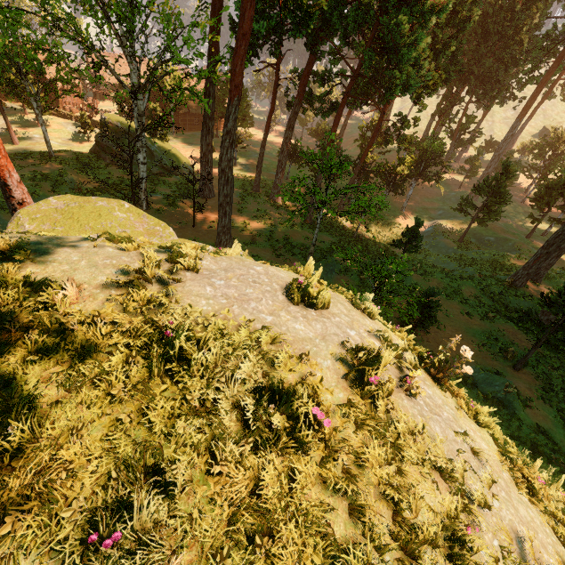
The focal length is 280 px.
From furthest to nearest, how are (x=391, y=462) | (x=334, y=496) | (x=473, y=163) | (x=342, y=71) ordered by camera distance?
1. (x=473, y=163)
2. (x=342, y=71)
3. (x=391, y=462)
4. (x=334, y=496)

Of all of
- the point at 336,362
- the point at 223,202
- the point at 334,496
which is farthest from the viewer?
the point at 223,202

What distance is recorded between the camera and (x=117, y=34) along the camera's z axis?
15646 mm

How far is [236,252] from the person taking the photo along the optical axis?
5843 millimetres

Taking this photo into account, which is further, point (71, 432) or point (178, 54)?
point (178, 54)

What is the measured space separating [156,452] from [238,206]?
2553 centimetres

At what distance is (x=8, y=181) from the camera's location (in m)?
8.06

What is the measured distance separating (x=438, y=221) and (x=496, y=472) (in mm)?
37812

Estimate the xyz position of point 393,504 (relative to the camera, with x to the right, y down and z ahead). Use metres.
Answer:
(0.96, 1.91, 2.45)

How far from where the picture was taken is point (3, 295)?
2.87 metres

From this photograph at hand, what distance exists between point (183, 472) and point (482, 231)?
40.2m

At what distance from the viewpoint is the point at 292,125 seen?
26099mm

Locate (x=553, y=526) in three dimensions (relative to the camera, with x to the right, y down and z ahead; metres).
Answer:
(3.28, 2.95, 3.44)

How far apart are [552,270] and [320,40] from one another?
27265 mm

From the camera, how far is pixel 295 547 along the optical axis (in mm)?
1946

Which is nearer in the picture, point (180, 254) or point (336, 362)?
point (336, 362)

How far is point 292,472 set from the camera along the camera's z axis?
7.75 ft

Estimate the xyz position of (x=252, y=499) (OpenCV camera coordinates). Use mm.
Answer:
(-220, 1577, 2066)

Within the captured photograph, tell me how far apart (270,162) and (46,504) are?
4655cm

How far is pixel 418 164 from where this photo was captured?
114 ft

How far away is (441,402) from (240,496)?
3.19 metres

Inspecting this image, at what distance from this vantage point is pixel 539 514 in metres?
3.49

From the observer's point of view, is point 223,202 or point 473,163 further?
point 473,163
